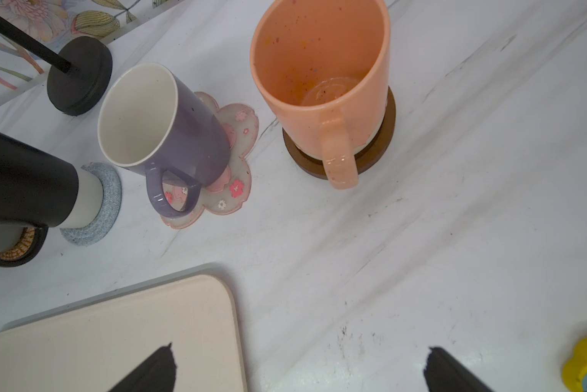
Prompt: How far is the brown disc at <382, 146> displaced vertically from the end effector's aim, in the end effector frame? A rough figure will do.
Response: 4 cm up relative to the gripper axis.

Prompt: Determine if the brown disc at <382, 146> is positioned left of the end effector. True or false?
Response: false

Prompt: Along the line the hand is pointing, how far ahead of the fingertips does the brown disc at <382, 146> lie? A rough figure will do.
Response: About 17 cm, forward only.

